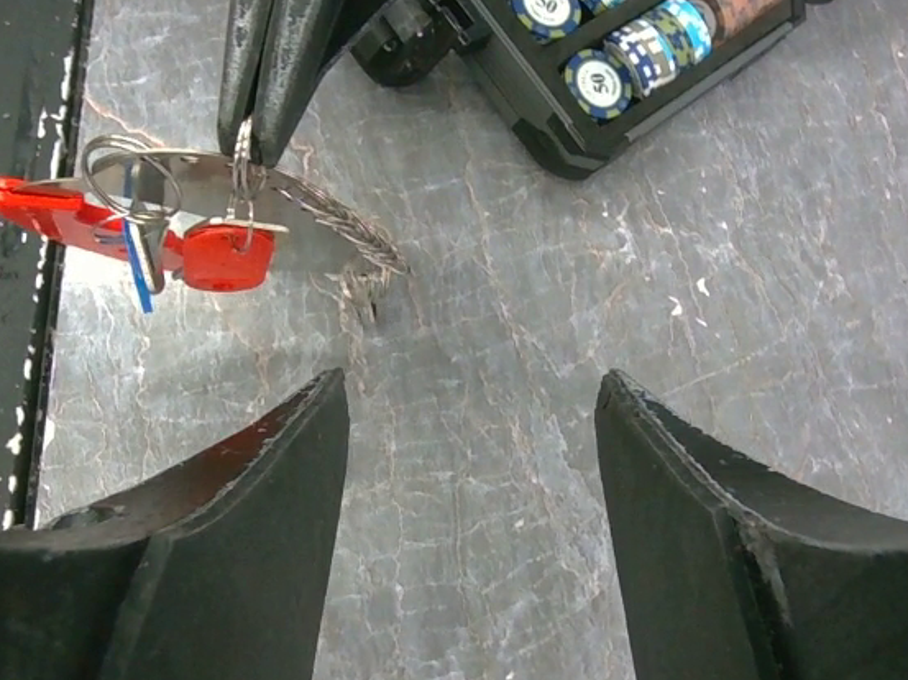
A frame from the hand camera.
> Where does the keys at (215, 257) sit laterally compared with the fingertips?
6.6 centimeters to the left, roughly.
